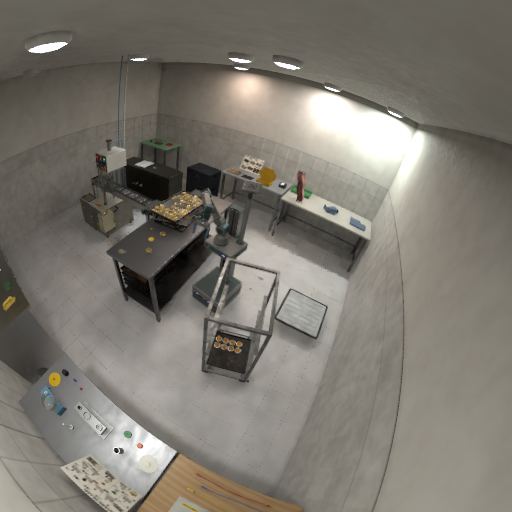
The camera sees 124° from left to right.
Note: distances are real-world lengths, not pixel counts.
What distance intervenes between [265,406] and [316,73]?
11.915ft

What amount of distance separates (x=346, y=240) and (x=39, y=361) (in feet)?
16.92

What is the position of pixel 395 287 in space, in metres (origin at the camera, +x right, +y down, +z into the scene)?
(1.183, 0.267, 1.755)

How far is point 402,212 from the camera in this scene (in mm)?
2378

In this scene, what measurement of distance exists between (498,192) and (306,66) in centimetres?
194.0

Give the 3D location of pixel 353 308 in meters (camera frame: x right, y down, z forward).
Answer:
(1.226, 0.660, 2.755)

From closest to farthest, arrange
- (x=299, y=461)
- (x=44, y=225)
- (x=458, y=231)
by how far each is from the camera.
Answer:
(x=458, y=231) → (x=299, y=461) → (x=44, y=225)

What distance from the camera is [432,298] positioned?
3.657 feet

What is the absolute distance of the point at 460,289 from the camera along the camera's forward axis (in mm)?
868

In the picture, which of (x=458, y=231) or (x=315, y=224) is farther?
(x=315, y=224)

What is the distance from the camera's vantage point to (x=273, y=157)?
4189mm

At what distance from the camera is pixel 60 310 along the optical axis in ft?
7.39

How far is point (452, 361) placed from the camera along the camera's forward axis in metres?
0.70

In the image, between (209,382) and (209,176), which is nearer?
(209,382)

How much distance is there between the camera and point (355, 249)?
13.991 feet

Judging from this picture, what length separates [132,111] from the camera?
3998 millimetres

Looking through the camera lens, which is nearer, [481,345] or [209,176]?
[481,345]

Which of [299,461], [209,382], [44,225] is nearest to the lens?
[299,461]

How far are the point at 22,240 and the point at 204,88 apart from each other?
4609 mm

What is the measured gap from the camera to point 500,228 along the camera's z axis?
2.178 ft

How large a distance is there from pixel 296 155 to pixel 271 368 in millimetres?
3486

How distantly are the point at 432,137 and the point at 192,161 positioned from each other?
15.492 feet

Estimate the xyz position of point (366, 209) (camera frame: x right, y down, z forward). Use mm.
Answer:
(2009, -845, 3926)
